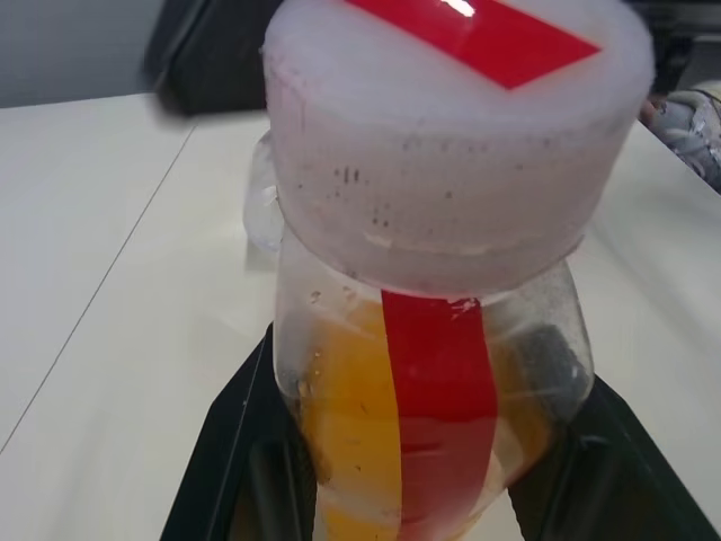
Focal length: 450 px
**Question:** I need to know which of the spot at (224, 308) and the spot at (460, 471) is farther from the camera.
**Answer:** The spot at (224, 308).

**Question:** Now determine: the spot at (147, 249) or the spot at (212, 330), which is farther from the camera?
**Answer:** The spot at (147, 249).

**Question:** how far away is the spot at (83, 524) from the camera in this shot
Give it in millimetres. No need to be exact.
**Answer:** Approximately 171 millimeters.

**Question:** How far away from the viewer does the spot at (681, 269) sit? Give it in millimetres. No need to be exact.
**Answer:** Approximately 235 millimeters.

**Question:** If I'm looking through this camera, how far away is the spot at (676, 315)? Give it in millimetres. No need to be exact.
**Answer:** Approximately 215 millimeters.

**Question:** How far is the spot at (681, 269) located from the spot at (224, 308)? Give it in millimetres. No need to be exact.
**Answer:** Approximately 252 millimeters.

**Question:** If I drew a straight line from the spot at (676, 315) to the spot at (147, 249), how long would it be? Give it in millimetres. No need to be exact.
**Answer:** Approximately 320 millimeters.

